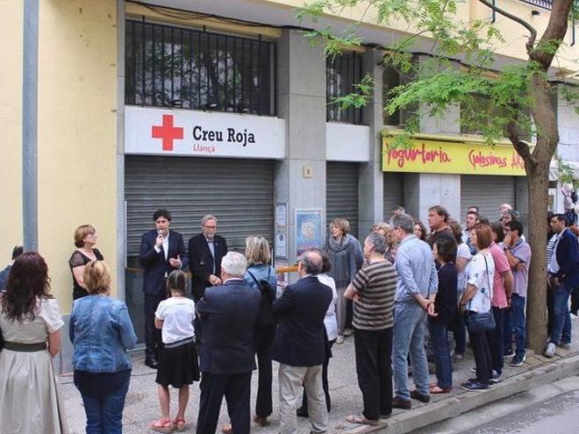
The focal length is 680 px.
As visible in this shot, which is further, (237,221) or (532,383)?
(237,221)

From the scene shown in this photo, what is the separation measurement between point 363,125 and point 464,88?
3.70 meters

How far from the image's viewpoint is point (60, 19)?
8.02m

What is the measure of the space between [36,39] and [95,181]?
10.8ft

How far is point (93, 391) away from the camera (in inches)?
197

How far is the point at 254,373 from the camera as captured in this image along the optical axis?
8.26m

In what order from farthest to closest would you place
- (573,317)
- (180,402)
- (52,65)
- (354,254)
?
(573,317) > (354,254) > (52,65) > (180,402)

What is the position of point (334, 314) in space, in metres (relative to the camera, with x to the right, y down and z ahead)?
(0.44, 0.96, 6.70)

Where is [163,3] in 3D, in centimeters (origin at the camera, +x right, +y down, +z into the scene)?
(-166, -283, 897)

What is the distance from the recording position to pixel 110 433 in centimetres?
509

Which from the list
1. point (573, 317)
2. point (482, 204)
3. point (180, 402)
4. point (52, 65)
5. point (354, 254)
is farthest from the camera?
point (482, 204)

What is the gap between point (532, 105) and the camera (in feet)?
29.4

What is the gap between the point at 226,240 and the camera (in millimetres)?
10349

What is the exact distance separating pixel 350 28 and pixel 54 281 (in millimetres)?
5580

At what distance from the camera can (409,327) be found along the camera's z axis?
273 inches

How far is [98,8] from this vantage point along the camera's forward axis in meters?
8.36

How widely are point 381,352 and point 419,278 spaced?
0.89 meters

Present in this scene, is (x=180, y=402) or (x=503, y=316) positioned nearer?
(x=180, y=402)

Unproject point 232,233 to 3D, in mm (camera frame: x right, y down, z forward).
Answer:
(-876, 254, 10366)

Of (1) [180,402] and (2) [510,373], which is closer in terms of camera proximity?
(1) [180,402]

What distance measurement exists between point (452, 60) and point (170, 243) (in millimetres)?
6712

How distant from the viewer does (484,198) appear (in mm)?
15153

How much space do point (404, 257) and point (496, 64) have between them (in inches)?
317
